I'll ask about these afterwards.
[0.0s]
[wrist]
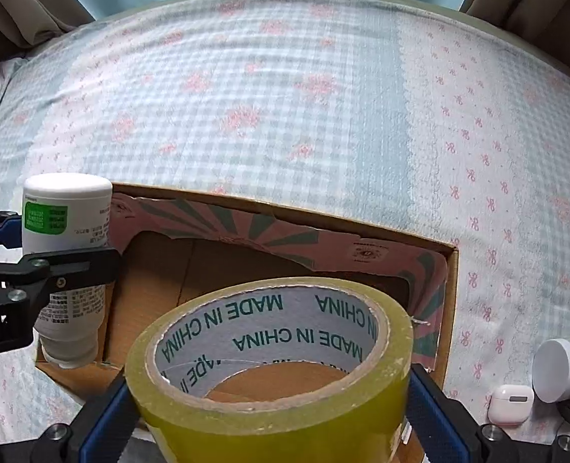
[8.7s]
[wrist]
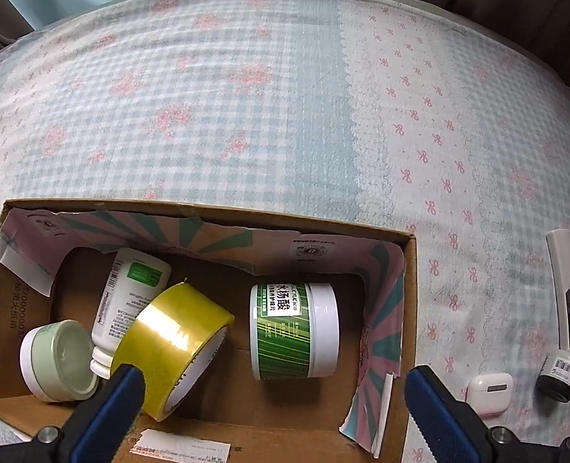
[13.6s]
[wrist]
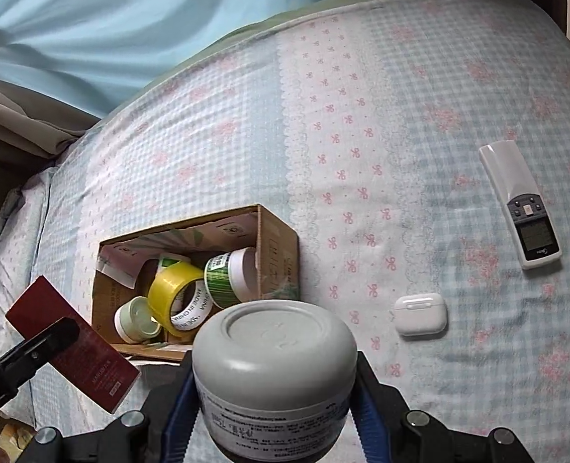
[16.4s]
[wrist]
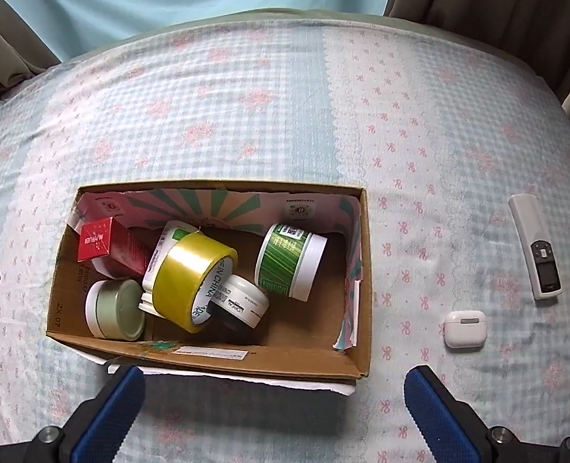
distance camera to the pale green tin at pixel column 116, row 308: 28 cm
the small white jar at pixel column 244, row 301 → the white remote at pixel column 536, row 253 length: 40 cm
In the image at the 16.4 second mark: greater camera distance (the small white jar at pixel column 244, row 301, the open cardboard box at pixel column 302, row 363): the small white jar
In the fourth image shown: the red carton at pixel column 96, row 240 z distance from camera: 26 cm
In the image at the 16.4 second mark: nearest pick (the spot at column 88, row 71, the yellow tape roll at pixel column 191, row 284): the yellow tape roll at pixel column 191, row 284
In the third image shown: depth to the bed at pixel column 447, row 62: 38 cm
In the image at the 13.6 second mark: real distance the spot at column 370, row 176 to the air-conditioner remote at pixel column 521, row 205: 19 cm
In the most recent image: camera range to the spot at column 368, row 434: 27 cm
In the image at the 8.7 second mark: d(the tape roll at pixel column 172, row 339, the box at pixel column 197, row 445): 8 cm
